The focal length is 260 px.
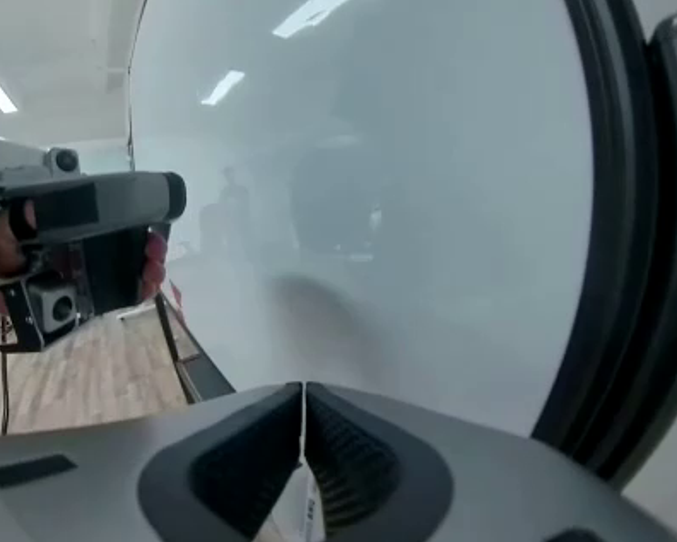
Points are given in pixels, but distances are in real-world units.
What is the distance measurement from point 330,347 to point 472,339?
89 mm

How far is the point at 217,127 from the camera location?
204mm

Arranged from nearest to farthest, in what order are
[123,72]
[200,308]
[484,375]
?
[484,375] → [200,308] → [123,72]

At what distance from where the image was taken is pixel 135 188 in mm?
96

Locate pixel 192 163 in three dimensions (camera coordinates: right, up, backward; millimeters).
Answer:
(-179, 134, -273)

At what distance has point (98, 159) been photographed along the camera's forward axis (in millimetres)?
2979

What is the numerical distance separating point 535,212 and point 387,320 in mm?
77

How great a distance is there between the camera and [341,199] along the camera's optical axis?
0.125 metres

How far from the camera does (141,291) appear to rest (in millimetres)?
138

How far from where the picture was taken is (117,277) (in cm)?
12.9

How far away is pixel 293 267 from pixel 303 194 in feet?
0.164

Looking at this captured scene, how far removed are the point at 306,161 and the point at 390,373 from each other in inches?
4.80

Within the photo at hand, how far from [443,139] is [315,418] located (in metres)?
0.116

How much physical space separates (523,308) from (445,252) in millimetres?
34

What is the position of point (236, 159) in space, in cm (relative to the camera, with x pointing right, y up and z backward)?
(-8.2, 9.2, -19.0)

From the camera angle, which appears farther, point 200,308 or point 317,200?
point 200,308

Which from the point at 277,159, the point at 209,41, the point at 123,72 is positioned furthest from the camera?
the point at 123,72

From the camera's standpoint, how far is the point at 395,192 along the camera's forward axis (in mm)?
103

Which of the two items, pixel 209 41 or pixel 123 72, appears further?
pixel 123 72

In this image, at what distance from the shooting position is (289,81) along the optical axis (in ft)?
0.415

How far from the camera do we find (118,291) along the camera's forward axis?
132 mm

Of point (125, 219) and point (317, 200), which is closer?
point (125, 219)

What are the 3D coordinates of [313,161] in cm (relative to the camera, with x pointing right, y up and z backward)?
(-1.2, 5.9, -13.1)
